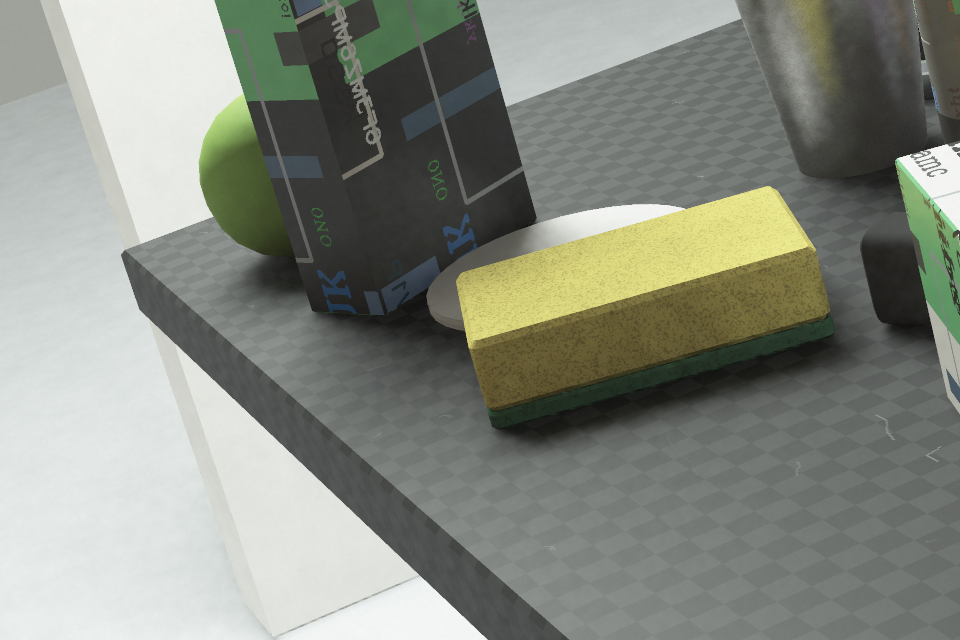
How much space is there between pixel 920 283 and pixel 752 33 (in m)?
0.184

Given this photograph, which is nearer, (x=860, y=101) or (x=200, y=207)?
(x=860, y=101)

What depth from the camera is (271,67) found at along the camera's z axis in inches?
34.92

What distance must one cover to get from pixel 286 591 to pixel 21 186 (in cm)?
217.7

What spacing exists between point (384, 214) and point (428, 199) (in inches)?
0.91

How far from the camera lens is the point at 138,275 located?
105.6cm

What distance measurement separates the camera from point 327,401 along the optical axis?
0.842m

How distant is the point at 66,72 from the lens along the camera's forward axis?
2.388 meters

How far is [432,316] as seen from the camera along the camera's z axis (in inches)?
35.15

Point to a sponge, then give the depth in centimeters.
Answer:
(642, 306), 76.7 centimeters

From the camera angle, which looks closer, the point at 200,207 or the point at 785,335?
the point at 785,335

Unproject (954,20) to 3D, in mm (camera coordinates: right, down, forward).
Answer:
(150, -94, 792)

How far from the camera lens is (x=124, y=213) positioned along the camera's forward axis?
2.378 meters

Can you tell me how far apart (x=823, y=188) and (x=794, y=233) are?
0.428 ft

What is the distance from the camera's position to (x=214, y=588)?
265.4 centimetres

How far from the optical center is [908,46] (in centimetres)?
90.0

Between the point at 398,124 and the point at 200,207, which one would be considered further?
the point at 200,207

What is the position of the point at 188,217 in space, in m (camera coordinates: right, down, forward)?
(-0.275, -0.097, 2.366)
